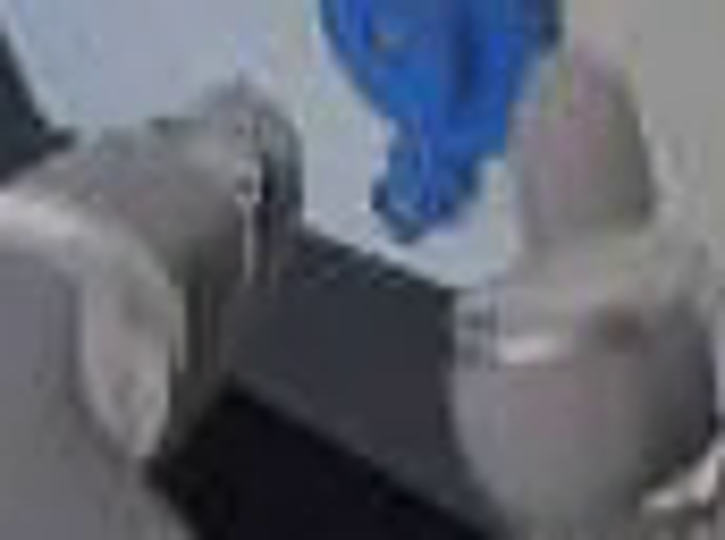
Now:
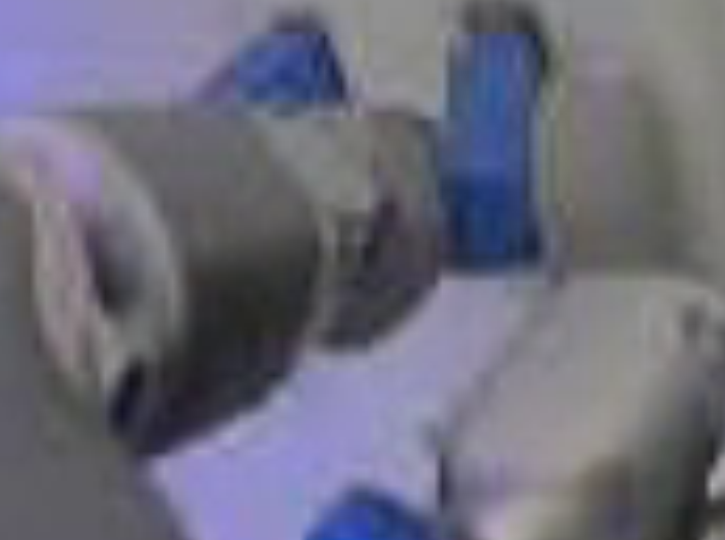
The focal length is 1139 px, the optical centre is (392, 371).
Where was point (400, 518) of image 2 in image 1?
out of view
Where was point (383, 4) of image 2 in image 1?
out of view
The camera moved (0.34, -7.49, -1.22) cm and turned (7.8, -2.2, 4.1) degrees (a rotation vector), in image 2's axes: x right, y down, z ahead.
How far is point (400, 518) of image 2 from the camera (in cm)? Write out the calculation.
Match in image 1: out of view, so can't triangulate
Depth: about 22.1 cm
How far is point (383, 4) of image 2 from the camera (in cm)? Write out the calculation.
Match in image 1: out of view, so can't triangulate
Depth: about 14.3 cm
